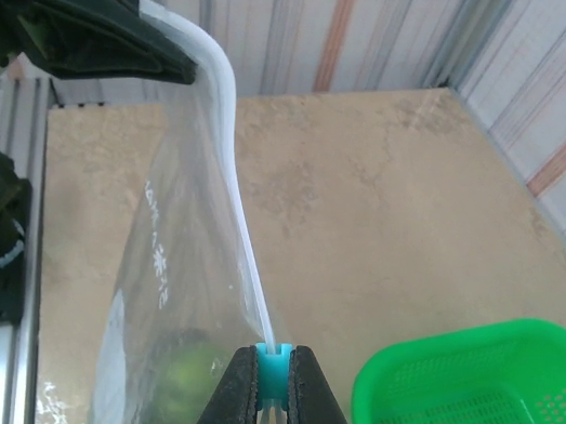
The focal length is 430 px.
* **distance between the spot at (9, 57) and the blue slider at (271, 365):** 7.3 inches
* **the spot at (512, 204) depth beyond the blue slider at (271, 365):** 22.9 inches
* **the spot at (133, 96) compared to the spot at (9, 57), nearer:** the spot at (9, 57)
